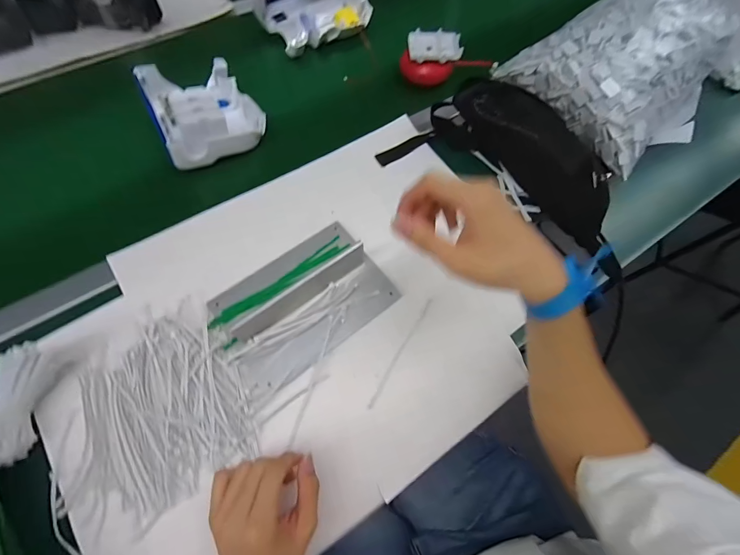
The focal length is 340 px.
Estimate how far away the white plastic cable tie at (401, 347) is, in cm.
44.3
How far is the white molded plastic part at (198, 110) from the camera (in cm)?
53.1
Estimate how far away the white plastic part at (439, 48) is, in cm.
57.6
